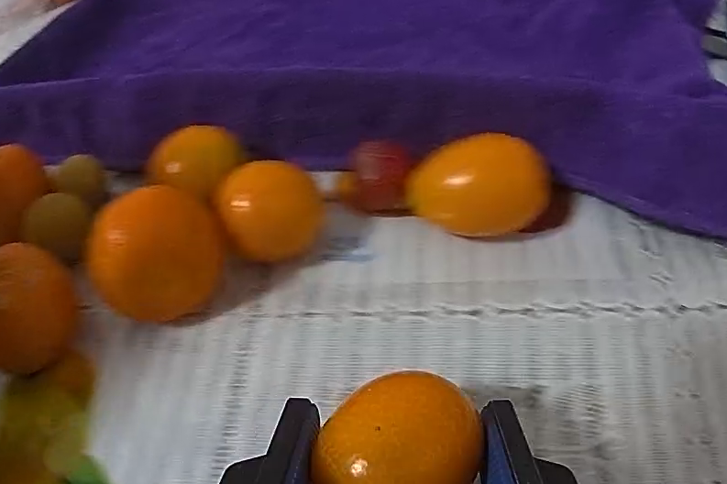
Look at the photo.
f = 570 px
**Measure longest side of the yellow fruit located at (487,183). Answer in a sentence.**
I'd put the yellow fruit located at (487,183) at 1.7 in.

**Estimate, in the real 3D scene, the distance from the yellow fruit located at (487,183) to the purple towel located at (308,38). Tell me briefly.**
About 6.3 in apart.

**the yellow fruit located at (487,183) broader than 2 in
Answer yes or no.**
no

